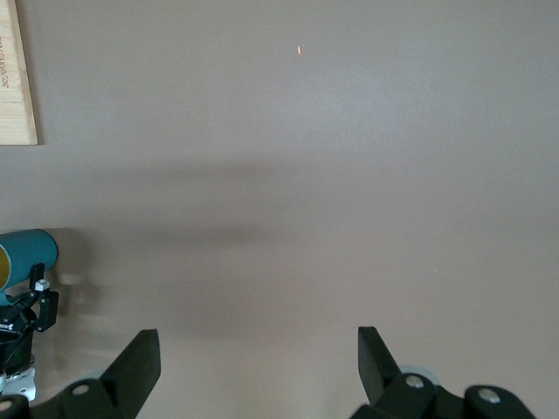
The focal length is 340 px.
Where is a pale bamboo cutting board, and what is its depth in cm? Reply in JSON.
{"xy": [18, 131], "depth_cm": 52.4}
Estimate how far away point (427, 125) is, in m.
0.513
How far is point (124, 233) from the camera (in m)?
0.566
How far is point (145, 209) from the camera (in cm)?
55.5
